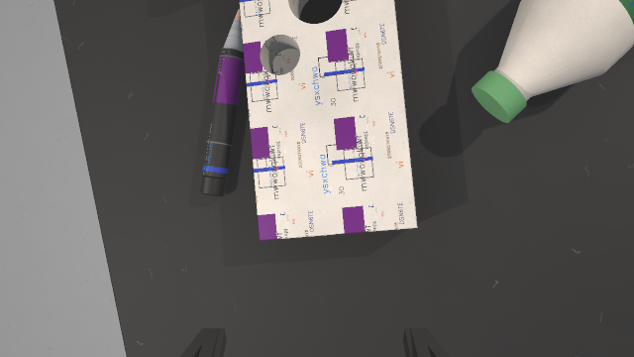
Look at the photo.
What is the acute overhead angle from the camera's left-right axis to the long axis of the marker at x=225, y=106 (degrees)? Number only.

81

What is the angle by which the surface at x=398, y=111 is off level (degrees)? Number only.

0

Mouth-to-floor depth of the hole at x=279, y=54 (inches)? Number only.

1

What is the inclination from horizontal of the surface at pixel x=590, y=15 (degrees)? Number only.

4

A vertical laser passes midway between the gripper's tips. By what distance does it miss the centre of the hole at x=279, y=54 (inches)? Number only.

5

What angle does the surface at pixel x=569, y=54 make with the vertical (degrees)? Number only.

55

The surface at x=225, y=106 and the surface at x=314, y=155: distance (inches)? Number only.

3

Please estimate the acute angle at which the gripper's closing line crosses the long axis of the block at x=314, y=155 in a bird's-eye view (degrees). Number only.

85

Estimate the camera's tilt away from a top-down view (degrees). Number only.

9

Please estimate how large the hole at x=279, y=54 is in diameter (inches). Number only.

1

